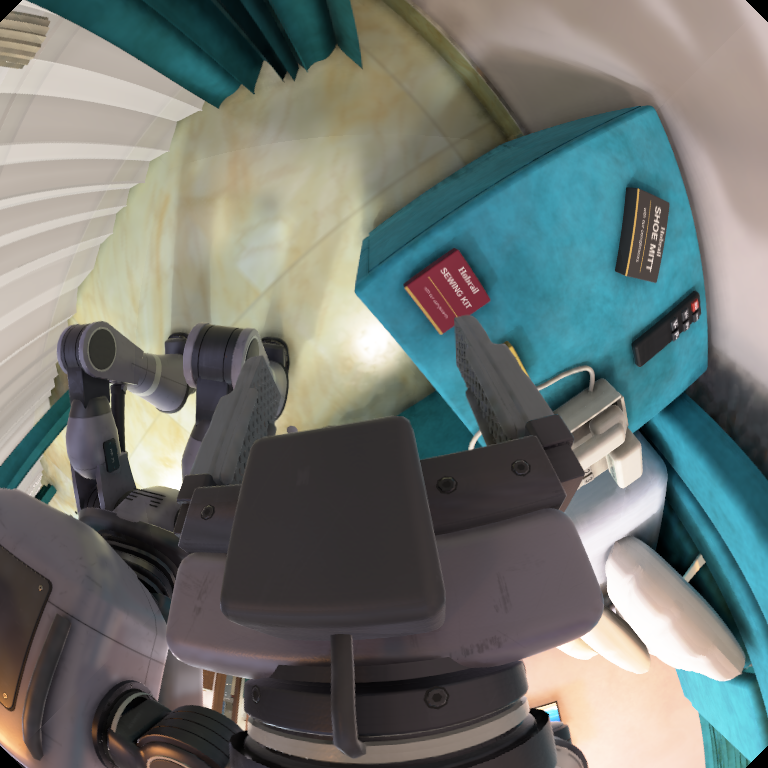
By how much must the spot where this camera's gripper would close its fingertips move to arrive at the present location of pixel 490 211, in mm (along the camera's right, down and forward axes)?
(108, -145, 92)

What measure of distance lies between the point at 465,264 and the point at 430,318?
60 mm

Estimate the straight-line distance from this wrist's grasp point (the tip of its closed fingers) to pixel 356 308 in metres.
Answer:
0.67

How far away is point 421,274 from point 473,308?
60mm

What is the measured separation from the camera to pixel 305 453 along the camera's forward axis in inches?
2.07

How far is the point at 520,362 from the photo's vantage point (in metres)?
0.32

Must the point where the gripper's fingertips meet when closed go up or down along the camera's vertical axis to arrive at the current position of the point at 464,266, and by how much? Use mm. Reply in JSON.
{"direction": "up", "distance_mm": 92}

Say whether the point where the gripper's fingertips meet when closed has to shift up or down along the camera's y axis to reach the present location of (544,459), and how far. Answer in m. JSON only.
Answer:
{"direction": "down", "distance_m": 0.031}

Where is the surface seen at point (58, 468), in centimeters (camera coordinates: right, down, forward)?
(-195.7, 50.8, 113.9)

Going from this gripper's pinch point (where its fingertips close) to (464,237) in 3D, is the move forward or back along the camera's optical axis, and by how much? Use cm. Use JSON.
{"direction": "forward", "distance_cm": 10.6}

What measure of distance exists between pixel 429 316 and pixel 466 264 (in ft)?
0.20

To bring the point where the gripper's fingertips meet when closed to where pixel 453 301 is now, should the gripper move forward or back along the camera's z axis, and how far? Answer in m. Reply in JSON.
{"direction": "forward", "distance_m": 0.125}

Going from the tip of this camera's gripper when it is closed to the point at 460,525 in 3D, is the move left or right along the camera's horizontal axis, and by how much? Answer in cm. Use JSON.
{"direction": "right", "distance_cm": 2.7}

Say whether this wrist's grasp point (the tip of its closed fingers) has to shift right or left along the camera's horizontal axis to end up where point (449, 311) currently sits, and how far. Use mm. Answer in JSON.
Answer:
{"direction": "right", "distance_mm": 72}

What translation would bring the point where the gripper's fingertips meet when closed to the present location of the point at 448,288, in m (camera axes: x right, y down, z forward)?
(0.070, -0.074, 0.118)

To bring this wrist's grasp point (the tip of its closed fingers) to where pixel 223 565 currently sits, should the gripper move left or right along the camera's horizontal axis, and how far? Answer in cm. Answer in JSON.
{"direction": "left", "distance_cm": 2.5}

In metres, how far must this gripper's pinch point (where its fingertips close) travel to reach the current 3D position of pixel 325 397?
0.80

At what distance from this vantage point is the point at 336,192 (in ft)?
2.11

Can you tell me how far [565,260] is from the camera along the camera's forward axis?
0.27m

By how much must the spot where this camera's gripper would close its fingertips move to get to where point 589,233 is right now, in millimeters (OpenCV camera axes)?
(225, -144, 99)
